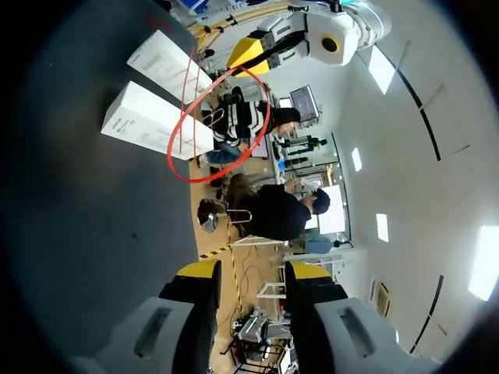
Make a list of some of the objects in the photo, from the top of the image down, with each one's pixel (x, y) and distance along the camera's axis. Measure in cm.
1. computer monitor: [302, 98]; 220.3 cm
2. computer monitor: [284, 102]; 232.6 cm
3. white box: [137, 116]; 21.4 cm
4. white table: [270, 138]; 187.1 cm
5. black stool: [209, 210]; 169.4 cm
6. white table: [249, 240]; 227.0 cm
7. white table: [275, 295]; 236.4 cm

